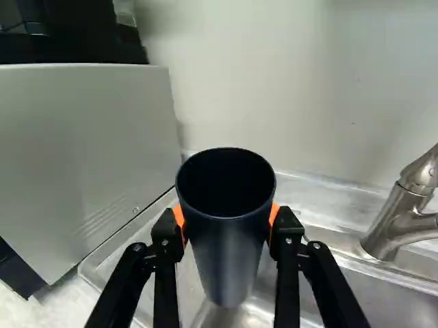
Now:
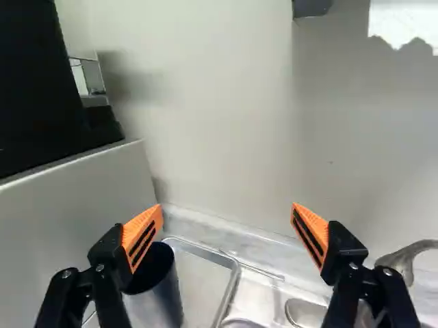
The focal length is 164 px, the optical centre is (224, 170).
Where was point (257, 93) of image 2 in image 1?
[287, 8]
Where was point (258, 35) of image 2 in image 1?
out of view
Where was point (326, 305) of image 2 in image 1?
[342, 232]
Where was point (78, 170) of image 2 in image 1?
[114, 74]
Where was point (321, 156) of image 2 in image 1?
[349, 75]
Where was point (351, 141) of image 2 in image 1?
[381, 54]
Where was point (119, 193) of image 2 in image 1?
[147, 114]
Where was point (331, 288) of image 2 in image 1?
[348, 220]
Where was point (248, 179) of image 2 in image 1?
[270, 111]
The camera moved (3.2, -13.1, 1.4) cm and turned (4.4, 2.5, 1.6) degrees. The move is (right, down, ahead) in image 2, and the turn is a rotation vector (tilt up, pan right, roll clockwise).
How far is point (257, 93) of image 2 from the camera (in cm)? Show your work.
In image 1: (287, 8)
Lens distortion: too large to triangulate
Estimated depth ~ 30.1 cm
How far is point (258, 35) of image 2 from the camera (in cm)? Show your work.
In image 1: out of view, so can't triangulate
Estimated depth ~ 26.7 cm
